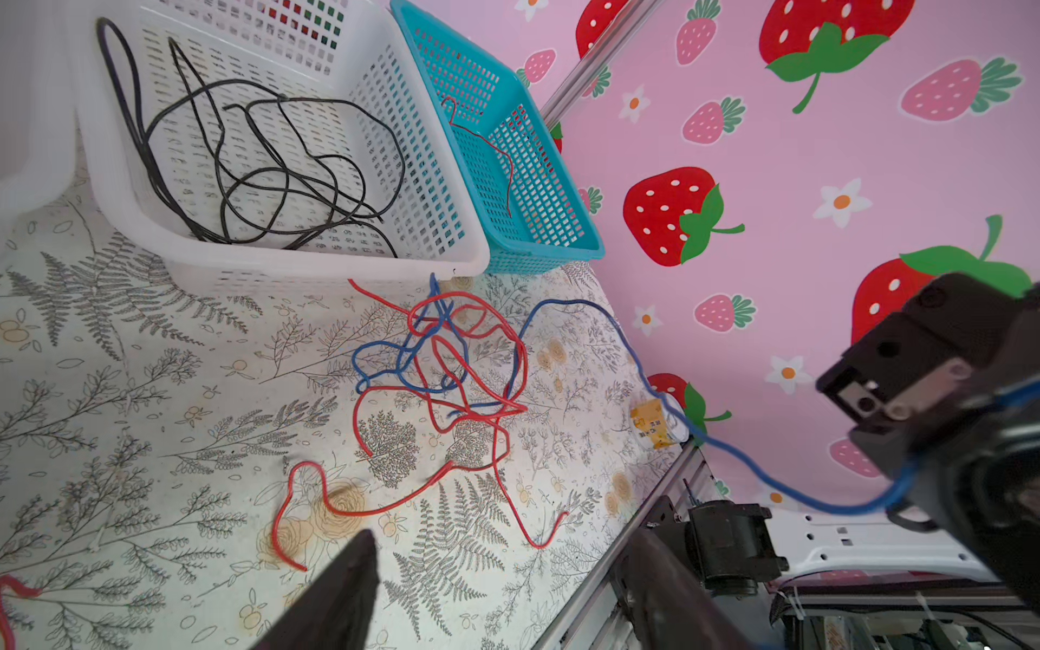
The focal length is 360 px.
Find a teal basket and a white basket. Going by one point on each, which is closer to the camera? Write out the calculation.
Teal basket: at (482, 77), depth: about 58.9 cm
White basket: at (247, 39), depth: about 37.9 cm
Comparison: 37.9 < 58.9
Answer: white basket
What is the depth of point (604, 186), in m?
0.783
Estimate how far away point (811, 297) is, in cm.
58.3
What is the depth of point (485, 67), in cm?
57.8
